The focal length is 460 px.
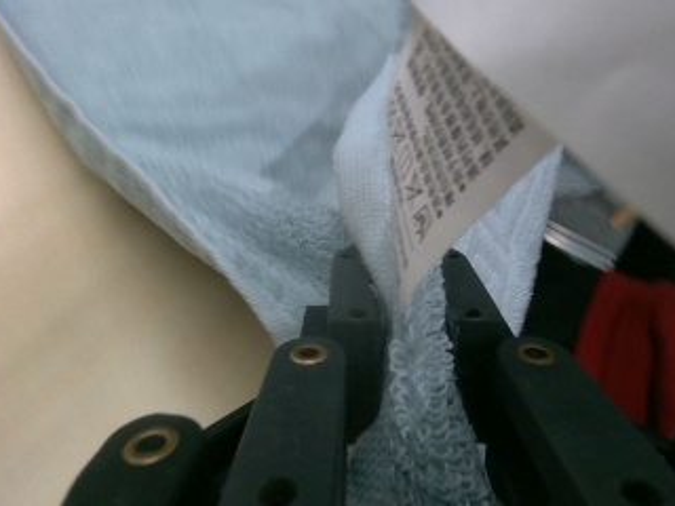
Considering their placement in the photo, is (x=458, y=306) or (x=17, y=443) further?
(x=17, y=443)

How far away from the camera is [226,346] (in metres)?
0.173

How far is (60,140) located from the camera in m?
0.220

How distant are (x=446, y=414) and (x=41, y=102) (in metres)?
0.249

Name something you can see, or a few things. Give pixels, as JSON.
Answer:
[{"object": "white care label", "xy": [448, 135]}]

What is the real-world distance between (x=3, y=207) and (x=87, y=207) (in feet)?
0.099

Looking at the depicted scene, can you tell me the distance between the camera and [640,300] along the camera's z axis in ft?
0.973

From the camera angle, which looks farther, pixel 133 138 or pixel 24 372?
pixel 133 138

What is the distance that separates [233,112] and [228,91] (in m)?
0.016

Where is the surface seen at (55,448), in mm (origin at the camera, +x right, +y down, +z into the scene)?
(-84, 59, 139)

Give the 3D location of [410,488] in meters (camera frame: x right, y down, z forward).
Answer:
(0.013, 0.040, 0.078)

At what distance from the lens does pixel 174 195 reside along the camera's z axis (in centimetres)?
19.4

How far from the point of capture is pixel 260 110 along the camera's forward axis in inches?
9.84

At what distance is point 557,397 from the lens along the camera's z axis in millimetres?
62

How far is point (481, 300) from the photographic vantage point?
0.088 m

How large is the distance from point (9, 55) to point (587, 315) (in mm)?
375

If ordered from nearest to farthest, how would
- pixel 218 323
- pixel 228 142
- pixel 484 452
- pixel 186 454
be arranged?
pixel 186 454, pixel 484 452, pixel 218 323, pixel 228 142

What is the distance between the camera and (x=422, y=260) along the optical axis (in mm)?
87
